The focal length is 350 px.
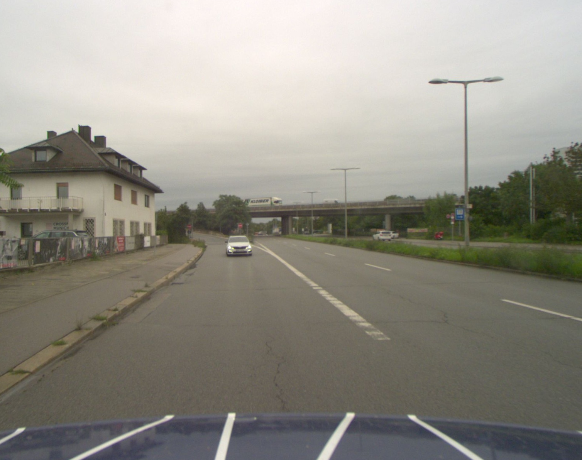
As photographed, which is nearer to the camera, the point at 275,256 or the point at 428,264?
the point at 428,264

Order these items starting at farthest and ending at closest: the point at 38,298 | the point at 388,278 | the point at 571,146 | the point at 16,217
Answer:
the point at 571,146, the point at 16,217, the point at 388,278, the point at 38,298

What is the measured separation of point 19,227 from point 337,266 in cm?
2621

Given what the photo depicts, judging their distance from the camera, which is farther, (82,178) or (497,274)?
(82,178)

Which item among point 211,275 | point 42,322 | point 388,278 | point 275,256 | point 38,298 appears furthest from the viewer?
point 275,256

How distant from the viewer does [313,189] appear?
63.8m

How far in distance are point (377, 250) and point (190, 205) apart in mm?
42352

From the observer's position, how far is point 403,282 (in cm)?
1068

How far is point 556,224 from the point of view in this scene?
37.0 metres

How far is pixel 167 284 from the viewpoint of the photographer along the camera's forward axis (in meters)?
11.4

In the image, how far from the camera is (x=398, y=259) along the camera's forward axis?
1812 cm

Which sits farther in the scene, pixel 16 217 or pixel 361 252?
pixel 16 217

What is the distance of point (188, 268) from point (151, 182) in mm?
26415

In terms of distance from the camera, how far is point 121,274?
12359mm

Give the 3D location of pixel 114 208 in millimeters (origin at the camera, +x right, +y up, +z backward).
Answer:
(-15222, 1871, -27888)

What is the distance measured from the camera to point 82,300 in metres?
7.68

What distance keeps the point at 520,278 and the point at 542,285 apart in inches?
46.8

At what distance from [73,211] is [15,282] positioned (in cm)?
1761

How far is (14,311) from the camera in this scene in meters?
6.34

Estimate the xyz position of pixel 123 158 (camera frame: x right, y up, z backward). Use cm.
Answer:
(-1593, 671, -3093)

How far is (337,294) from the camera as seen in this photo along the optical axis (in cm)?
891

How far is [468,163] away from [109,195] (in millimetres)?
24671

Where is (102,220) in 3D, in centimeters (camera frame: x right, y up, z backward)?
(-1532, 73, -2605)
